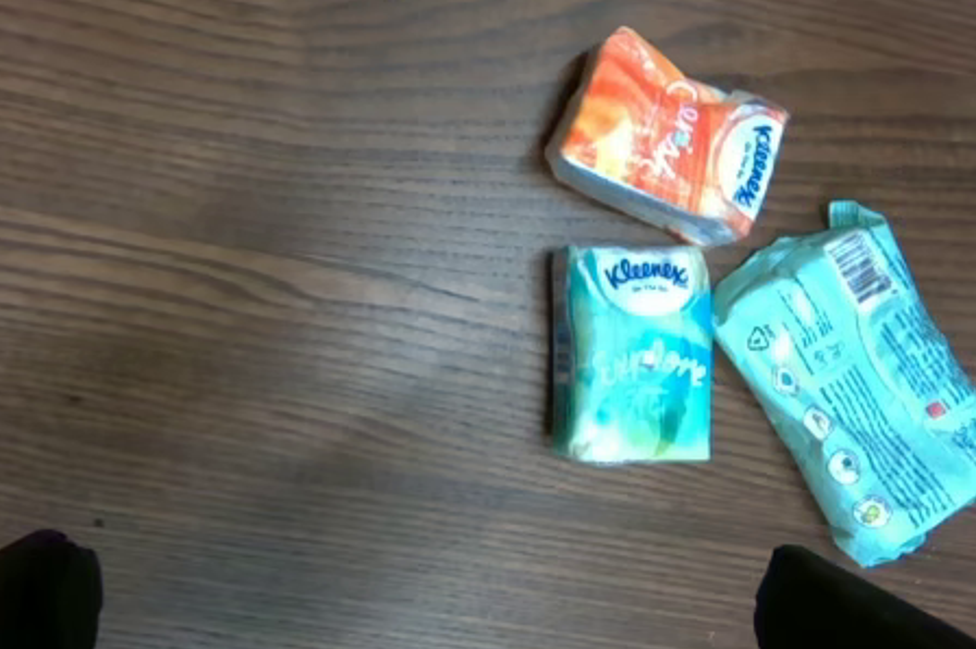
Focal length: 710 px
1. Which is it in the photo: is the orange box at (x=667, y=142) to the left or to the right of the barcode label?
left
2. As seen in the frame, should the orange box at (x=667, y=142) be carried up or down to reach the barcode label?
down
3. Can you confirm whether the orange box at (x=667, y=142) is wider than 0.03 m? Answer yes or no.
yes
